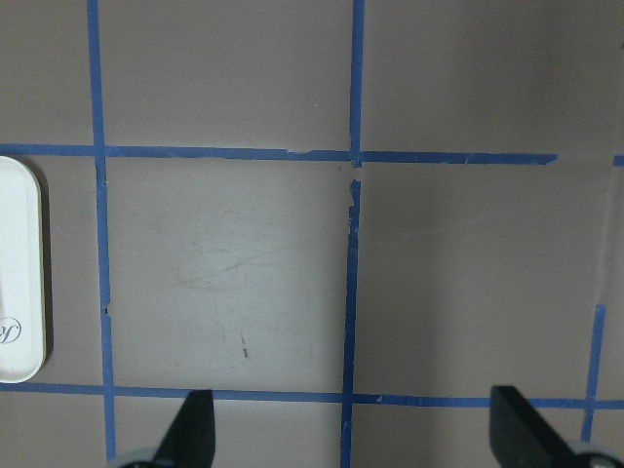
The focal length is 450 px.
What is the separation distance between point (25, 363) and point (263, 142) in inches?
12.80

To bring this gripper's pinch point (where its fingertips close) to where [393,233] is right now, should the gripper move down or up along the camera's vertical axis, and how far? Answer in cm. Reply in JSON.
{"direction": "up", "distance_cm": 6.0}

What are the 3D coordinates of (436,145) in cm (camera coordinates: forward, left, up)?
(41.6, -11.2, 8.3)

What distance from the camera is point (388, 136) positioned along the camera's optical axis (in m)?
0.415

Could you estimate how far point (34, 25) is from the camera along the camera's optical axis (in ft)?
1.341

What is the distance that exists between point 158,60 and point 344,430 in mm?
398

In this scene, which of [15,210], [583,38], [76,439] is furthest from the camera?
[76,439]

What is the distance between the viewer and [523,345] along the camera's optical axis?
0.441 metres

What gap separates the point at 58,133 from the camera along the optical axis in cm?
42.2

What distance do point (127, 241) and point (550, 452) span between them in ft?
1.331

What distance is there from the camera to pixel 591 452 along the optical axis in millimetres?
453

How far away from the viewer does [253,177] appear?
16.68 inches

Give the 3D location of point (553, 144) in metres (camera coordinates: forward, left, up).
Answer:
(0.413, -0.218, 0.083)

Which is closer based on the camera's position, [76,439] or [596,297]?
[596,297]

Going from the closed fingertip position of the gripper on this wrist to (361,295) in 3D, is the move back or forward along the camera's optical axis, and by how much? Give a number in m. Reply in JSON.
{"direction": "forward", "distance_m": 0.277}

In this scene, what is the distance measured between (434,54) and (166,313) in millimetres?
350

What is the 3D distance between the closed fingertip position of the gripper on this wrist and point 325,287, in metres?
0.277

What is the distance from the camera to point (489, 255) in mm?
429

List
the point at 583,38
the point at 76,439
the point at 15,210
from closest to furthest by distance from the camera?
the point at 583,38 < the point at 15,210 < the point at 76,439

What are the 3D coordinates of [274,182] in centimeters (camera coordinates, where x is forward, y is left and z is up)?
(42.4, 3.8, 5.0)

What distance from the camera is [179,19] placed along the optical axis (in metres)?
0.405

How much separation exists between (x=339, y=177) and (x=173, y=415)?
0.961ft

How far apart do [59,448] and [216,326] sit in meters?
0.215

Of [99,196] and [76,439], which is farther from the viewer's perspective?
[76,439]

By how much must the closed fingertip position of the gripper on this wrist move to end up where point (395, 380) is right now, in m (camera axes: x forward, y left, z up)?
(0.288, -0.068, -0.086)

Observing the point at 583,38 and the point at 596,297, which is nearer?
the point at 583,38

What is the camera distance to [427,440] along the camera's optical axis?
0.457m
